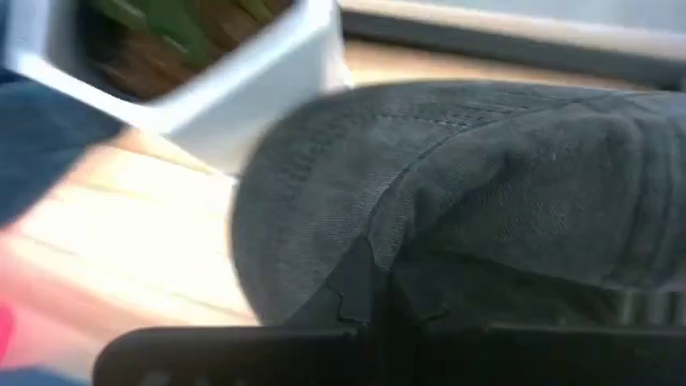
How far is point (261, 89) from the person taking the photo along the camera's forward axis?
14.6 centimetres

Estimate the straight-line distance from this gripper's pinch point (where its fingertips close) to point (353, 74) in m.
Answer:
0.211

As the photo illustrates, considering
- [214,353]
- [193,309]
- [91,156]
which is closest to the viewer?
[214,353]

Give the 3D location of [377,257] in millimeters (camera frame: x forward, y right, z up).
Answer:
(90, 9, -16)

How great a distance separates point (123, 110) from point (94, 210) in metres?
0.205

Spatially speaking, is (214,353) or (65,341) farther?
(65,341)

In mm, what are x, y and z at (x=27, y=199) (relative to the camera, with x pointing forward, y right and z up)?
(299, -273, -4)

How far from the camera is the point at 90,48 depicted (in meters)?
0.173

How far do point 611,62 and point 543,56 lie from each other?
43mm

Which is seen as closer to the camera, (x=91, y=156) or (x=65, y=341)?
(x=65, y=341)

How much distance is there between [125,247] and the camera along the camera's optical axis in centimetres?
28.5

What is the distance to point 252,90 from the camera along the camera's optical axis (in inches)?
5.63

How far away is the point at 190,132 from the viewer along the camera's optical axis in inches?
5.67

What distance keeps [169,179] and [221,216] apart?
0.059 meters

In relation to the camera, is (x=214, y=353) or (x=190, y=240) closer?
(x=214, y=353)

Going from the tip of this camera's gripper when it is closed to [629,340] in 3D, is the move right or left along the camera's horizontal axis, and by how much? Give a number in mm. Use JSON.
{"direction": "right", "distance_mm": 19}

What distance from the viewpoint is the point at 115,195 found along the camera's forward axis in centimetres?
29.7

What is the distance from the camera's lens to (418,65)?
0.904ft

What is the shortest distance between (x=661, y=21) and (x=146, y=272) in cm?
42.7

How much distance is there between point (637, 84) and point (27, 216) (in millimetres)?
501

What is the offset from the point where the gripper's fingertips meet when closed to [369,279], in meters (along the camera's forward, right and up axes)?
(-0.032, -0.004, 0.000)

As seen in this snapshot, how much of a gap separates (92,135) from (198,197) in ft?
0.353

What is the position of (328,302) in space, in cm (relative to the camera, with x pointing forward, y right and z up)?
(6.5, -0.2, -2.0)

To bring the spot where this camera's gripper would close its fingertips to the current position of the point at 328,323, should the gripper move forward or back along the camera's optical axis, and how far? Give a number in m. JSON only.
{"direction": "back", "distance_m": 0.051}

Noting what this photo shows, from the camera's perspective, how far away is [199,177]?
0.949 feet

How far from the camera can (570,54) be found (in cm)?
24.6

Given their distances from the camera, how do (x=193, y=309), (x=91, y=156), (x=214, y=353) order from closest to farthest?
(x=214, y=353)
(x=193, y=309)
(x=91, y=156)
